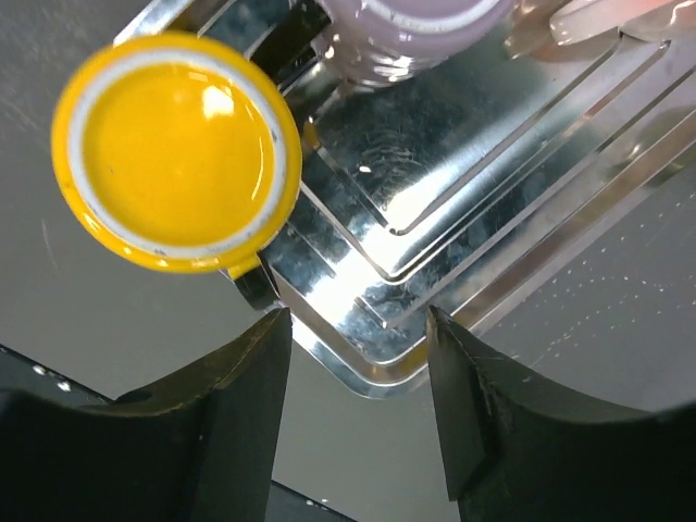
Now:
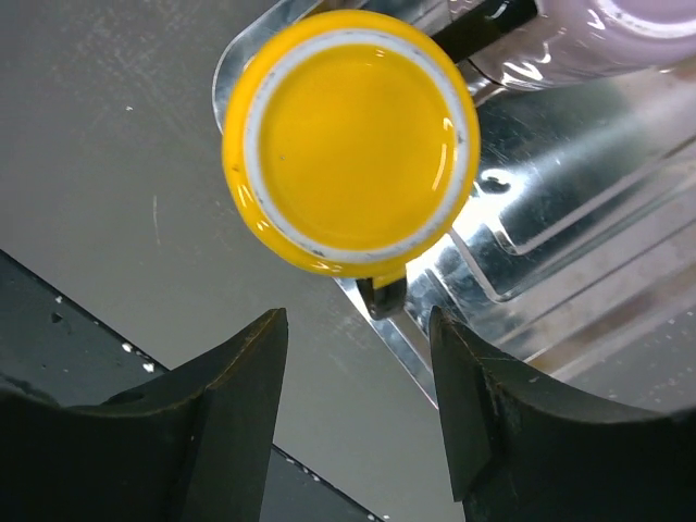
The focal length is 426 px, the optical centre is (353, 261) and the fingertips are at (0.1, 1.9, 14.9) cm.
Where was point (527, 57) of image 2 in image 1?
[350, 57]
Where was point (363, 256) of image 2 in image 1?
[203, 250]
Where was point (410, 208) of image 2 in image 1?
[239, 203]
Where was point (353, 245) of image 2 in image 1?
[192, 241]
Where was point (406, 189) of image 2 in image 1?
[232, 187]
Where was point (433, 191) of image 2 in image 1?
[258, 187]
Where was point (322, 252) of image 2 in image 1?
[164, 252]
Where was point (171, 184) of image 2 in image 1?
[56, 206]
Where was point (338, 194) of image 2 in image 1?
[170, 197]
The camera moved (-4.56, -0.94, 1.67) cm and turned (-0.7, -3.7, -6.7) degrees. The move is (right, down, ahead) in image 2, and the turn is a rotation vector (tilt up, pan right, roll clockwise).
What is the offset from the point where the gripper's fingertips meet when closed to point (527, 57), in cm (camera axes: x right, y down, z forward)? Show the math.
Match in image 1: (350, 57)
Lens distortion: small
Corrected for the turn = (350, 57) rotated by (0.7, 3.7, 6.7) degrees = (402, 53)
Parallax in x = 402 - 527 = -125 px
Pixels from centre = 402 - 353 = 49 px
Depth = (focal length * move right - pixels from centre * move ahead) / parallax = (426 * (-4.56) - 49 * 1.67) / (-125) = (-1942.56 - 81.83) / (-125) = -2024.39 / (-125) = 16.2 cm
Right of the camera: about 6.7 cm
Down from the camera: about -7.9 cm
From the fingertips = (right, down, depth) - fingertips = (6.7, -7.9, 16.2) - (0.1, 1.9, 14.9) = (6.6, -9.8, 1.3) cm
Between the fingers? no
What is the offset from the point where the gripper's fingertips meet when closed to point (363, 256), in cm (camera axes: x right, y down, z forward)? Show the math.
Match in image 1: (203, 250)
Lens distortion: small
Corrected for the turn = (203, 250) rotated by (0.7, 3.7, 6.7) degrees = (236, 230)
Parallax in x = 236 - 363 = -127 px
Pixels from centre = 236 - 353 = -117 px
Depth = (focal length * move right - pixels from centre * move ahead) / parallax = (426 * (-4.56) - (-117) * 1.67) / (-127) = (-1942.56 - (-195.39)) / (-127) = -1747.17 / (-127) = 13.8 cm
Right of the camera = (x - centre x) * depth / focal length = (363 - 353) * 13.8 / 426 = 0.3 cm
Down from the camera = (y - centre y) * depth / focal length = (256 - 261) * 13.8 / 426 = -0.2 cm
From the fingertips = (right, down, depth) - fingertips = (0.3, -0.2, 13.8) - (0.1, 1.9, 14.9) = (0.2, -2.1, -1.1) cm
Between the fingers? no
